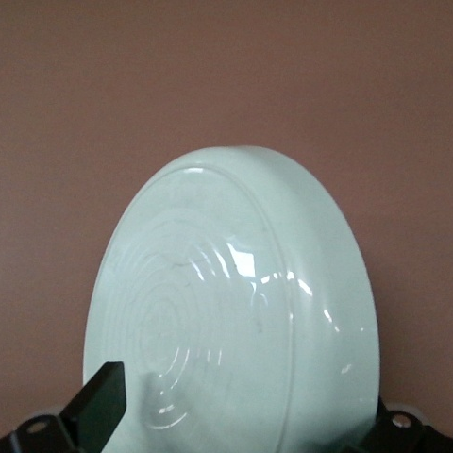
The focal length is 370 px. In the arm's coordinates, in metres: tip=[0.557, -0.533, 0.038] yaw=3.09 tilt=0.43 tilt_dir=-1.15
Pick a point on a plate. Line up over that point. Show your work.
Plate: pixel (232, 306)
Where the gripper would land: (232, 368)
Offset right in the picture: about 0.014 m
Offset up in the picture: about 0.023 m
Picture right, in the arm's axes = (cos(yaw), sin(yaw)) = (cos(3.09), sin(3.09)) = (-0.999, 0.052)
Picture up, in the arm's axes = (-sin(yaw), cos(yaw)) = (-0.052, -0.999)
Move = offset right * picture right + offset up * picture up = 0.014 * (-0.999, 0.052) + 0.023 * (-0.052, -0.999) = (-0.015, -0.022) m
Target = tip + move = (0.557, -0.533) + (-0.015, -0.022) = (0.542, -0.555) m
Distance to move = sqrt((-0.015)^2 + (-0.022)^2) = 0.027 m
Lined up already (within 0.02 m)? 0.027 >= 0.02, so no
